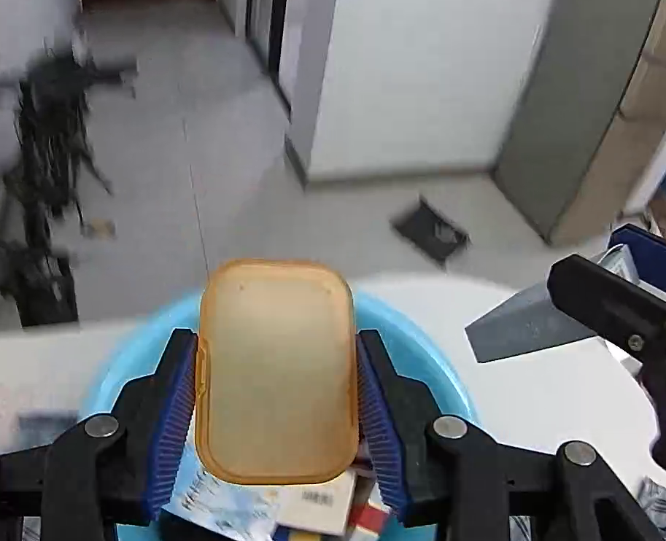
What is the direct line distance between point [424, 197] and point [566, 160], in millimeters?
~657 mm
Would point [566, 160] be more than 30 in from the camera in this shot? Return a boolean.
true
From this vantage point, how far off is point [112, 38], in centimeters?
Its depth is about 264.9 cm.
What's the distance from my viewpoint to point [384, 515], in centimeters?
Estimated at 34.2 cm.
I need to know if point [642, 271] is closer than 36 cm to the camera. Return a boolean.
true
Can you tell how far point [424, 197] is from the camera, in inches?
Approximately 76.4 in.
